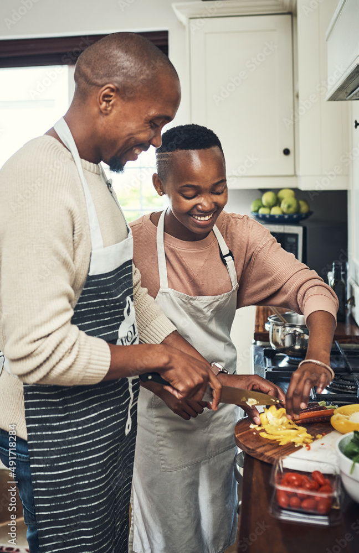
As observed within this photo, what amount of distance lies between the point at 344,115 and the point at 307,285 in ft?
4.54

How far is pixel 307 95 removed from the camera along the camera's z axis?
92.7 inches

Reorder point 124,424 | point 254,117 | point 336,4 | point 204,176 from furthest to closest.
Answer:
point 254,117
point 336,4
point 204,176
point 124,424

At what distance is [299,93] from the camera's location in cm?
235

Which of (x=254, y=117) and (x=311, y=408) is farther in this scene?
(x=254, y=117)

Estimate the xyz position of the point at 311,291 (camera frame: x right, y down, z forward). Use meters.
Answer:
(0.33, 0.04, 1.27)

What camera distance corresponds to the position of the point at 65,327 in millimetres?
800

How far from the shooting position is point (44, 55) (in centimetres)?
308

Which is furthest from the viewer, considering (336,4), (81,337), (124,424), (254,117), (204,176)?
(254,117)

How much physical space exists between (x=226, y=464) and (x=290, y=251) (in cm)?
153

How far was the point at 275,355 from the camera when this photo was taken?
5.40ft

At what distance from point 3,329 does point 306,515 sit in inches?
21.5

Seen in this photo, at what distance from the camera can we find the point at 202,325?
1362mm

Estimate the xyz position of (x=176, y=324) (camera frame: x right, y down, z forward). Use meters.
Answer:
(-0.01, 0.13, 1.34)

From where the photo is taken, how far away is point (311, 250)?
2857 mm

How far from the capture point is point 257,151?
2.70m

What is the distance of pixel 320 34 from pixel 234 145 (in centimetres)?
67

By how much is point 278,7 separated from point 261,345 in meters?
1.78

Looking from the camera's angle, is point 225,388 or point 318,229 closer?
point 225,388

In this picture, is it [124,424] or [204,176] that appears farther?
[204,176]

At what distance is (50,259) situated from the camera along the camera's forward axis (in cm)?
79

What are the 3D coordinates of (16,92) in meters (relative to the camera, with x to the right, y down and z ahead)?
(-1.03, -1.16, 3.21)

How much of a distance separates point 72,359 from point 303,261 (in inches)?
83.9
